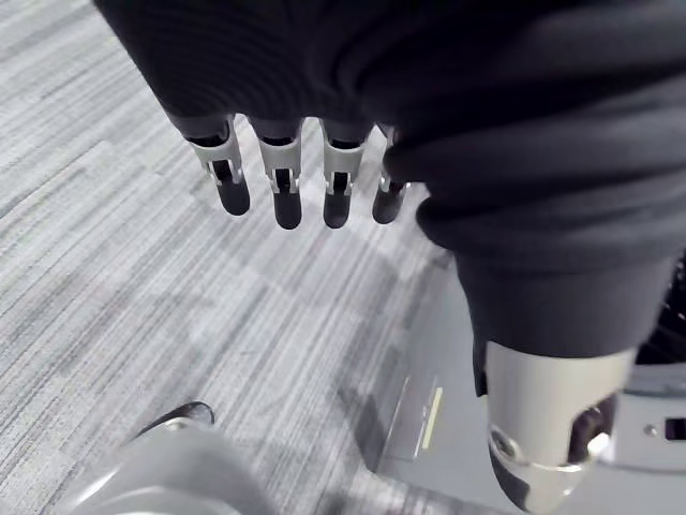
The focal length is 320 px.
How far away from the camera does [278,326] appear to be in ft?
1.901

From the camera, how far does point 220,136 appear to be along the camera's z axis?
119mm

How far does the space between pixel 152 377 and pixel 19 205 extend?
0.355 m

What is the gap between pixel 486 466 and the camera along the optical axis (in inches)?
14.59

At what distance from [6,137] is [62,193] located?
145 millimetres

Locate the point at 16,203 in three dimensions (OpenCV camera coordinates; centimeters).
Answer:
(-54.1, -10.5, 51.8)

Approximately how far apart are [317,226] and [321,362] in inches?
10.90

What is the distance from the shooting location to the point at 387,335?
64.0 centimetres

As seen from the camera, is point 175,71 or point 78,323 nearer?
point 175,71

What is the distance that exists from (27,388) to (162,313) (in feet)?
0.614

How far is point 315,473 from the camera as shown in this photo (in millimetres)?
513

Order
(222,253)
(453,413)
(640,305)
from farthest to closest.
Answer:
(222,253)
(453,413)
(640,305)

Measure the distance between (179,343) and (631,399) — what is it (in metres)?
0.567

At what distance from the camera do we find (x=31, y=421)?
1.410 feet

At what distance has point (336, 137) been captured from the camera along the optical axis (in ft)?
0.393

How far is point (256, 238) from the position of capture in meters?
0.629

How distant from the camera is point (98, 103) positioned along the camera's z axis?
0.628 m

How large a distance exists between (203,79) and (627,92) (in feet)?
0.242

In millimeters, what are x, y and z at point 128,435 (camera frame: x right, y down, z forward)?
(-316, 235, 458)

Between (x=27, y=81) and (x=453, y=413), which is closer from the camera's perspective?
(x=453, y=413)

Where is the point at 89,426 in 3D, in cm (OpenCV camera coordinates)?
(-36.3, 21.9, 44.7)

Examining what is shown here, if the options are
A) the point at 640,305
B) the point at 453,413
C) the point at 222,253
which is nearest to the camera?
the point at 640,305

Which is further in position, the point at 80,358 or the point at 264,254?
the point at 264,254
